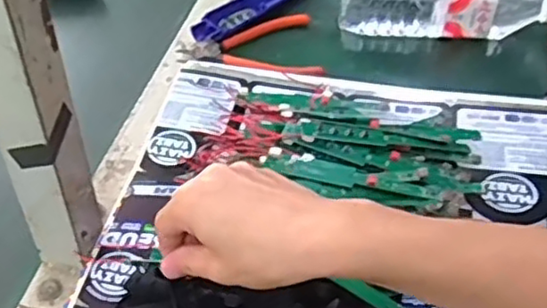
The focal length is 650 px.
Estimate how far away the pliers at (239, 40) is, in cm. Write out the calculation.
Edge pixels: (177, 49), (324, 74)
Physical size across the view ≈ 15.9 cm
Size in pixels = √((324 − 177)² + (74 − 49)²) = 149 px
Depth = focal length × physical size / size in pixels = 650 × 15.9 / 149 = 69.4 cm
